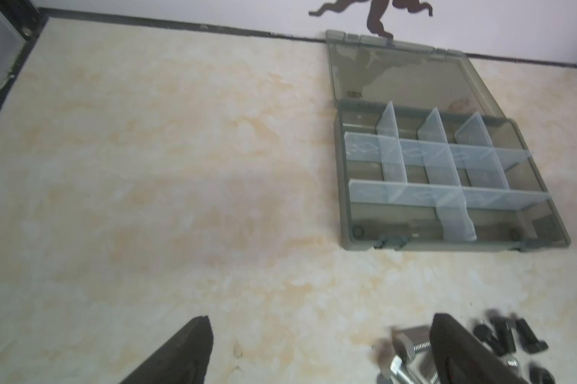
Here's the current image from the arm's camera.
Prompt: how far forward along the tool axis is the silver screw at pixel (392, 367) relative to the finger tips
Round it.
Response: Around 0.09 meters

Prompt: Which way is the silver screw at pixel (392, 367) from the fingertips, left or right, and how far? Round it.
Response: 0.08 meters to the right

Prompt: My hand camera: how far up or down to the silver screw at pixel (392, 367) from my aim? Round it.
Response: 0.17 meters down

